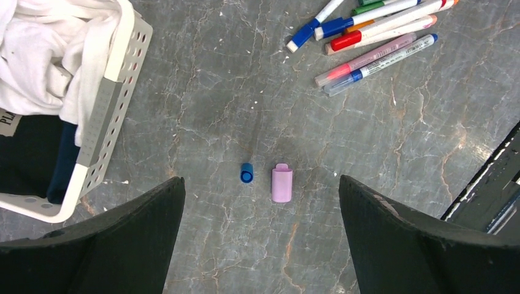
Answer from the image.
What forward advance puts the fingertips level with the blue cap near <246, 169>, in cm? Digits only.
9.0
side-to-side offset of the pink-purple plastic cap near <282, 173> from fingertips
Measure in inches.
0.9 to the right
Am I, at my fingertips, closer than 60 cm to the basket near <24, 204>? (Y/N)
Y
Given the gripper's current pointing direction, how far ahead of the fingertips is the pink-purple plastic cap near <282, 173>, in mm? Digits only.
93
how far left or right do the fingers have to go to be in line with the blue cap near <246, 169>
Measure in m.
0.018 to the left
